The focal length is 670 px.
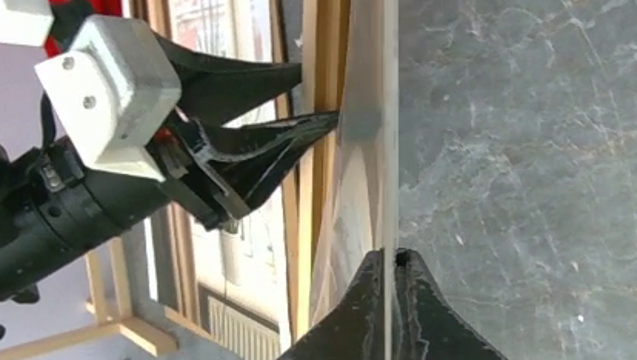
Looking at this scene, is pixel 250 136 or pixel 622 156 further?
pixel 250 136

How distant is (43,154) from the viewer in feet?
1.143

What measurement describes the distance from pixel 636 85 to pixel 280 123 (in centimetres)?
18.6

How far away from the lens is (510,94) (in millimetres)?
305

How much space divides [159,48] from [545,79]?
0.175m

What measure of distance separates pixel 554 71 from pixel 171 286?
0.526 meters

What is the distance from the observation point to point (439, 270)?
363 millimetres

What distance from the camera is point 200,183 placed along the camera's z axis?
1.143ft

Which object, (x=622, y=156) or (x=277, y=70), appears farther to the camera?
(x=277, y=70)

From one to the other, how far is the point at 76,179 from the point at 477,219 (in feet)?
0.656

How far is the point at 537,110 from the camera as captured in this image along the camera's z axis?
11.53 inches

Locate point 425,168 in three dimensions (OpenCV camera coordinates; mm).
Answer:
(60, -6, 362)

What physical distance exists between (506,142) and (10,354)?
0.664 metres

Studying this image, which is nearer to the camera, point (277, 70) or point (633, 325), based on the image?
point (633, 325)

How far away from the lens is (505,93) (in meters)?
0.307

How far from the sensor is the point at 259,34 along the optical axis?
48.6 cm

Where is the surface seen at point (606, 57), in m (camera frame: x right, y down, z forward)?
(0.118, -0.050, 0.260)

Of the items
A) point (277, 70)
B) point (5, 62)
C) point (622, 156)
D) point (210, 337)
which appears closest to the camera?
point (622, 156)

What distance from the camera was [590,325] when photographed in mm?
283

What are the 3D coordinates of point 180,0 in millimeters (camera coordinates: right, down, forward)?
(-116, -154, 593)

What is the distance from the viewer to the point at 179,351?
0.734 metres

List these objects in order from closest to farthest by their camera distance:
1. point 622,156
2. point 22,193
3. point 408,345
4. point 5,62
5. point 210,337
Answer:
point 408,345, point 622,156, point 22,193, point 210,337, point 5,62

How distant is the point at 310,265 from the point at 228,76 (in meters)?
0.162
